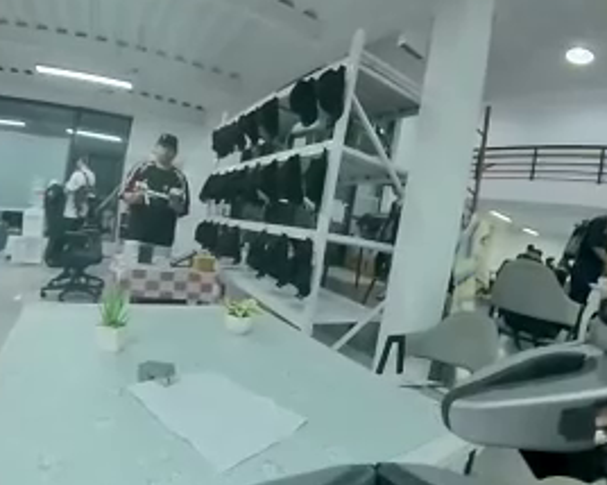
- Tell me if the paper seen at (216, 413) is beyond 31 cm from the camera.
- yep
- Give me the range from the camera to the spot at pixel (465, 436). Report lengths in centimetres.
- 14.4 cm
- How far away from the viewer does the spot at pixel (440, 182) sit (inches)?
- 65.3 in
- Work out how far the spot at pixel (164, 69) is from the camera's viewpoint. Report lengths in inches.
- 177.6 in
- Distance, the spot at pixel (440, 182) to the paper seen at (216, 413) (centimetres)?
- 157.9 cm
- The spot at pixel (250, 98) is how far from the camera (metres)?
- 5.059 m
